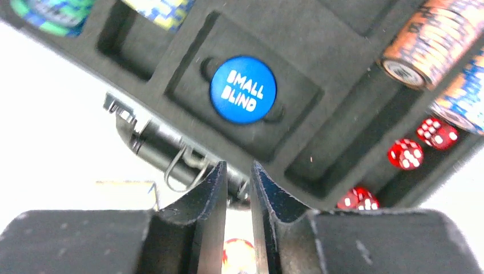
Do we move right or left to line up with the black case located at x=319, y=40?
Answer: Right.
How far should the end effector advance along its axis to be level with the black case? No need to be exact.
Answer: ~7 centimetres.
